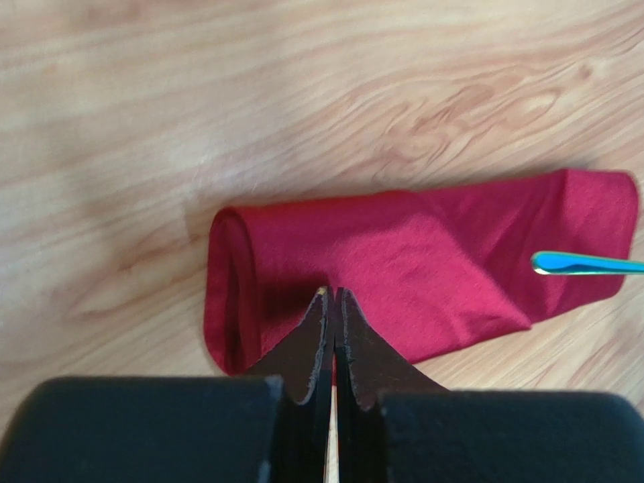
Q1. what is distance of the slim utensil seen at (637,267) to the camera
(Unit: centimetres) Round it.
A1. 27 centimetres

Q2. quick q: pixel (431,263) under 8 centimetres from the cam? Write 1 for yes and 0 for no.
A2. 0

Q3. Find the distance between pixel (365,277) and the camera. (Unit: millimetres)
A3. 171 millimetres

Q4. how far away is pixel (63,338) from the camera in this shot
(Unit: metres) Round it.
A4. 0.14 metres

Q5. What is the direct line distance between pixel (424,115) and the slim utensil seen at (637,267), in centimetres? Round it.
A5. 19 centimetres

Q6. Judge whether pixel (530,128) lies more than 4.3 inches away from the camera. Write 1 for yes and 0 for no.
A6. 1

